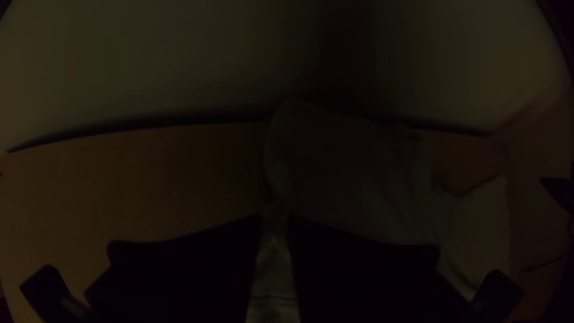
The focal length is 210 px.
<question>What's the range from the camera to the spot at pixel column 191, row 155?</question>
<answer>Approximately 15.4 centimetres</answer>
<question>Depth to the spot at pixel column 230, row 167, please.</question>
<answer>Approximately 15.7 centimetres</answer>
<question>So how far away from us is the spot at pixel column 253, row 32 in this picture?</question>
<answer>Approximately 11.7 centimetres</answer>
